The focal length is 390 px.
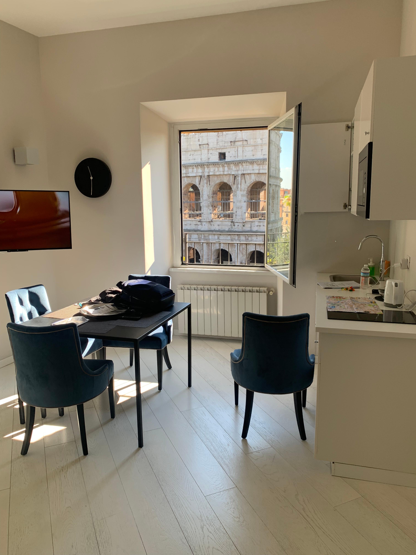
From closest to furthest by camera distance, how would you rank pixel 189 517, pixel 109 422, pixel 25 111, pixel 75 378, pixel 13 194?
pixel 189 517
pixel 75 378
pixel 109 422
pixel 13 194
pixel 25 111

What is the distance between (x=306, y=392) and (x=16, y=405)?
7.23 ft

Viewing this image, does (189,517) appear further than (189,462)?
No

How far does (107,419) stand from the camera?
2.82 meters

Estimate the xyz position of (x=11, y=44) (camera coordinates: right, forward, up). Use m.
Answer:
(-1.87, 3.76, 2.22)

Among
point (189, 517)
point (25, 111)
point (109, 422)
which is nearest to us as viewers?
point (189, 517)

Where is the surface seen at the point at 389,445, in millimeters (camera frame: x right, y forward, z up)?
(955, 2074, -881)

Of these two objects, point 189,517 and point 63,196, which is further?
point 63,196

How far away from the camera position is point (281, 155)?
359 centimetres

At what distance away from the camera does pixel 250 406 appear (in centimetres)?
252

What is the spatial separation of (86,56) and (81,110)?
522 millimetres

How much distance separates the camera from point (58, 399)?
7.45 ft

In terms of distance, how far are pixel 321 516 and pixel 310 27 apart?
3.67 metres

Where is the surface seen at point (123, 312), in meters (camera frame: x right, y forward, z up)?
(-0.61, 2.83, -0.25)

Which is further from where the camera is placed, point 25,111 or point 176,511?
point 25,111

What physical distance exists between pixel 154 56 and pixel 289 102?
4.57ft

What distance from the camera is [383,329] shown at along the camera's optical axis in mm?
1991

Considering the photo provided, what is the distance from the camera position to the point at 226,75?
3682 millimetres

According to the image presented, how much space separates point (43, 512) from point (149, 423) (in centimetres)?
91

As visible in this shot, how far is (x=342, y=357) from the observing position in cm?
207

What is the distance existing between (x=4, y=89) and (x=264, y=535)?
410cm

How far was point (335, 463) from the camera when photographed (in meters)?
2.19

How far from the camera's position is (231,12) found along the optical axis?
140 inches
